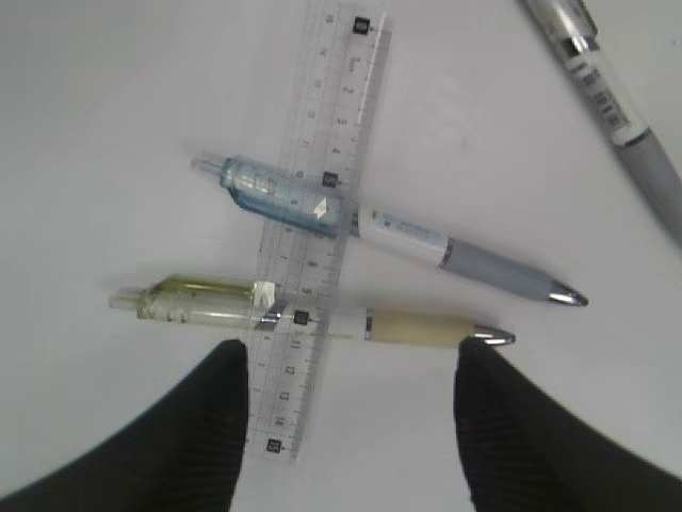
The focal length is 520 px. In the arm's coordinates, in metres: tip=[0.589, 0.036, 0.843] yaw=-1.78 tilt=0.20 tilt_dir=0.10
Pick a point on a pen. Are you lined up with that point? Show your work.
Pen: pixel (285, 200)
Where the gripper would land: (361, 287)
Error right in the picture ≈ -0.027 m
Error up in the picture ≈ 0.033 m
Picture right, in the arm's axes = (cos(yaw), sin(yaw)) = (cos(-1.78), sin(-1.78)) = (-0.208, -0.978)
Picture up, in the arm's axes = (-sin(yaw), cos(yaw)) = (0.978, -0.208)
Move = error right * picture right + error up * picture up = -0.027 * (-0.208, -0.978) + 0.033 * (0.978, -0.208) = (0.038, 0.020) m
Target = tip + move = (0.589, 0.036) + (0.038, 0.020) = (0.627, 0.056) m
Length of the move = sqrt(0.038^2 + 0.020^2) = 0.043 m
Lined up (within 0.02 m)? 0.043 >= 0.02, so no
